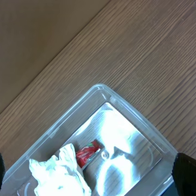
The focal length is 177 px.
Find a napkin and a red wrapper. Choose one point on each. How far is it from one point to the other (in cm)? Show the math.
Napkin: at (59, 171), depth ~ 32.7 cm
Red wrapper: at (87, 152), depth ~ 35.7 cm
Gap across the image ~ 5.9 cm
Depth gap = 35.7 - 32.7 = 3.0 cm
Distance = sqrt(gap across the image**2 + depth gap**2) = sqrt(5.9**2 + 3.0**2) = 6.6 cm
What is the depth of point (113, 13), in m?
0.438
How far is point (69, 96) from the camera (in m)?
0.418
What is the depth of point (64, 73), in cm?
43.4
